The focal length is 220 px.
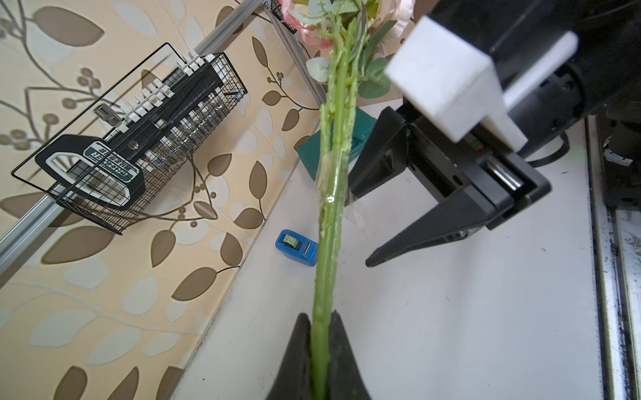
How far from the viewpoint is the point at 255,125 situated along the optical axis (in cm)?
71.6

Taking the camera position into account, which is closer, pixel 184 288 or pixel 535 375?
pixel 535 375

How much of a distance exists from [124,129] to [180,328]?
0.482 m

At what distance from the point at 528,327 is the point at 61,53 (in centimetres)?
86.8

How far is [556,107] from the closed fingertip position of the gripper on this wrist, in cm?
17.8

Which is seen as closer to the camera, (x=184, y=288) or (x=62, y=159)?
(x=62, y=159)

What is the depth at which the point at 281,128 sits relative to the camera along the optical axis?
2.601 feet

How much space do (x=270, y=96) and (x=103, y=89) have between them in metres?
0.425

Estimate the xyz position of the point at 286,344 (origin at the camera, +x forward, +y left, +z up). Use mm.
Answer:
(475, 69, -288)

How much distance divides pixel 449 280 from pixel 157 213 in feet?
2.092

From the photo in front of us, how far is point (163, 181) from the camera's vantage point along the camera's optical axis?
1.447 ft

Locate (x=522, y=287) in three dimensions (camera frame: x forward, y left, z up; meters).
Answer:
(0.332, -0.303, -0.122)

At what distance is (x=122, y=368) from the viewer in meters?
0.509

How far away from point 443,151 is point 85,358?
73.4 centimetres

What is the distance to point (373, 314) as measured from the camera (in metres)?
0.418

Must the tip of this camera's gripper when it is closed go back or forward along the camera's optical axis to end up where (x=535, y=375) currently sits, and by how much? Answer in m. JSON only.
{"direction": "forward", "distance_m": 0.187}

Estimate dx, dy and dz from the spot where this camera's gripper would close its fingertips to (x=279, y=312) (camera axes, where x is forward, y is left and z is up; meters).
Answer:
(0.430, 0.094, -0.198)

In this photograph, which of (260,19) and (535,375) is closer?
(535,375)

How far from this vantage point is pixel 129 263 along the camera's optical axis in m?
0.503

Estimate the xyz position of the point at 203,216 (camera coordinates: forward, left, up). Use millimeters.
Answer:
(615, 318, -43)

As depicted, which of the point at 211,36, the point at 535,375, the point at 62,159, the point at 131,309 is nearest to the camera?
the point at 535,375

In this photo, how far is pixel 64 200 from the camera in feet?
1.234

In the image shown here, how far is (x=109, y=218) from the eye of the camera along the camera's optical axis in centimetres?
43.2

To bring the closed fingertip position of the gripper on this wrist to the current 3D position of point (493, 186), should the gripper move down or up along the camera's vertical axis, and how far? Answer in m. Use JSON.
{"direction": "up", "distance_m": 0.057}

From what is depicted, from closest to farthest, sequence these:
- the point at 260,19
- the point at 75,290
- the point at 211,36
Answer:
the point at 75,290 < the point at 211,36 < the point at 260,19

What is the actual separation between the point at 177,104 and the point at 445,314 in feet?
1.908

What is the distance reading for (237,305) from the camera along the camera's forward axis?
60.6 centimetres
